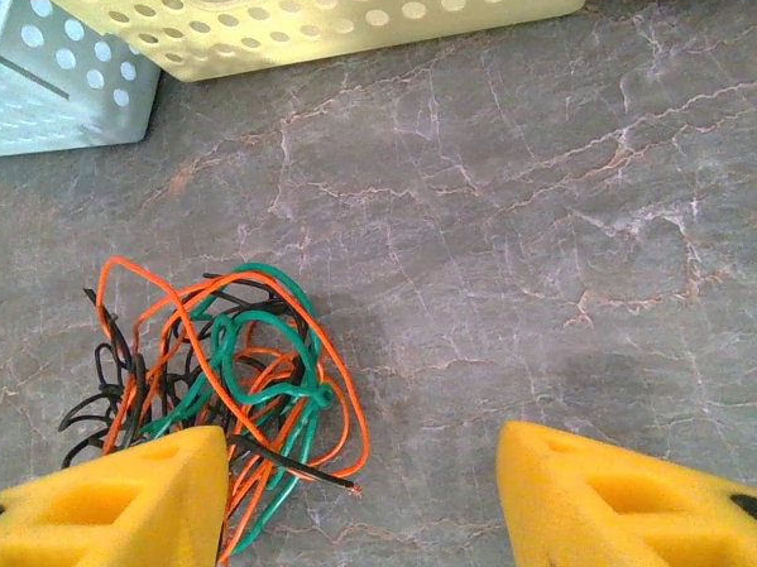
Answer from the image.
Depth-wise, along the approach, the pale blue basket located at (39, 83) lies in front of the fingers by 6 in.
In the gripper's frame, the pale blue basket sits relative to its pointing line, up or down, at 2 in up.
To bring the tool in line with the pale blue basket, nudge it left.
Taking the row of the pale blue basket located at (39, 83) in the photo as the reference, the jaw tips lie below it.
